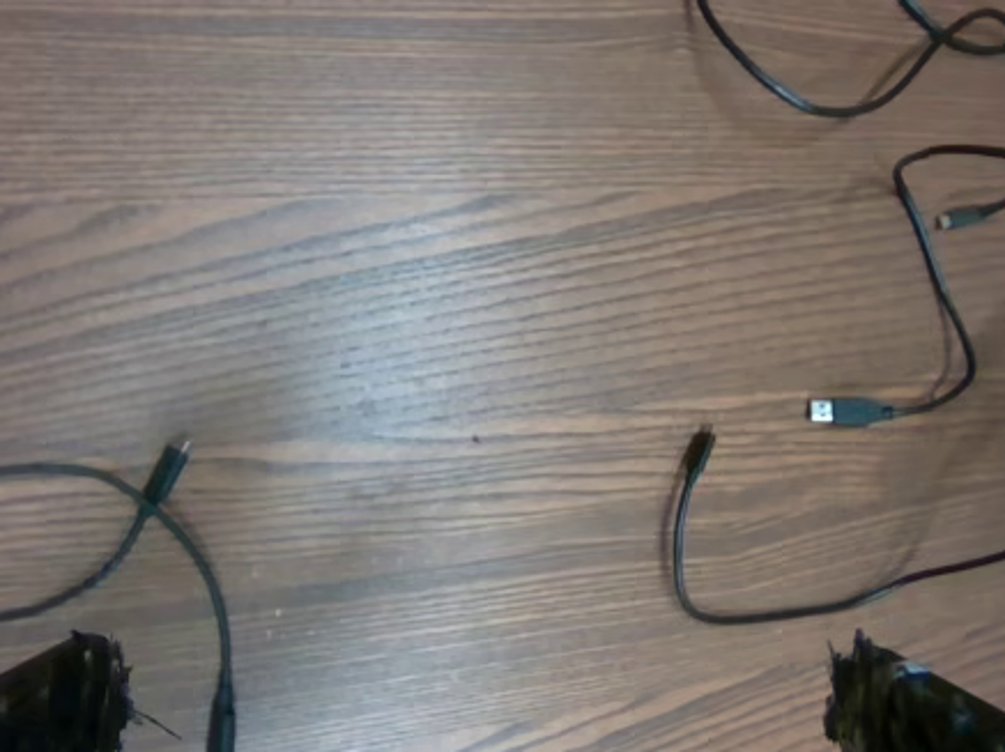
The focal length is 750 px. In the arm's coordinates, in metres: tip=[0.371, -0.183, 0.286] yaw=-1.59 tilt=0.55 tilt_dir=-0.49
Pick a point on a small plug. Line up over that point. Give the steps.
Small plug: at (858, 412)
Spot straight below the gripper: (330, 495)
Error right in the image ≈ 0.313 m
Error up in the image ≈ 0.048 m
Image right, in the arm's axes = (cos(yaw), sin(yaw)) = (cos(-1.59), sin(-1.59)) = (-0.019, -1.000)
Image up, in the arm's axes = (-sin(yaw), cos(yaw)) = (1.000, -0.019)
Move = error right · image right + error up · image up = 0.313 · (-0.019, -1.000) + 0.048 · (1.000, -0.019) = (0.042, -0.314) m
New position = tip + move = (0.371, -0.183) + (0.042, -0.314) = (0.413, -0.497) m
Distance to move = √(0.042² + (-0.314)²) = 0.317 m
Lined up to begin with (within 0.02 m)? 0.317 ≥ 0.02, so no
